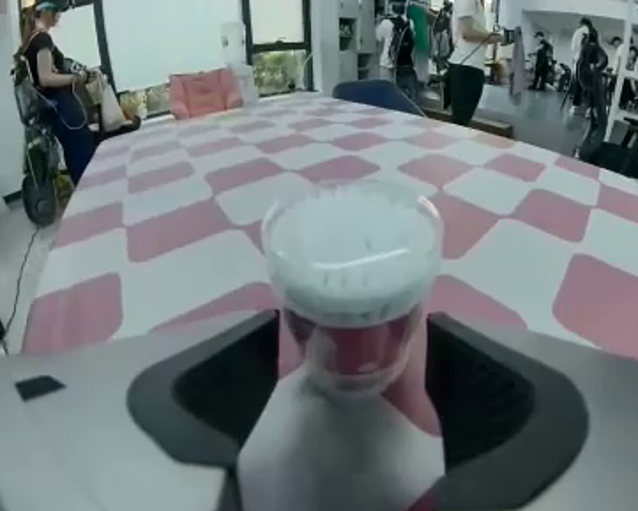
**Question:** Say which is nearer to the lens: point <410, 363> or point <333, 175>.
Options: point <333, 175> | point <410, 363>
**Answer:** point <410, 363>

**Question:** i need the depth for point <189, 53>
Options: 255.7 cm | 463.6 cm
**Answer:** 255.7 cm

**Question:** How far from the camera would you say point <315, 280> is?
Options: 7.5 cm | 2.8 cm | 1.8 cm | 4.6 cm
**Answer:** 7.5 cm

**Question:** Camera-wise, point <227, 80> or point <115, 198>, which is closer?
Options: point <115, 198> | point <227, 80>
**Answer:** point <115, 198>

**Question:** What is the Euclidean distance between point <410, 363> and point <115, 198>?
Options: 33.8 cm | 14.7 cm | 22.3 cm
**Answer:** 33.8 cm

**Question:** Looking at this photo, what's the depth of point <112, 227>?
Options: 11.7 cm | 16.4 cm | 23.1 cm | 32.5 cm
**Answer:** 23.1 cm

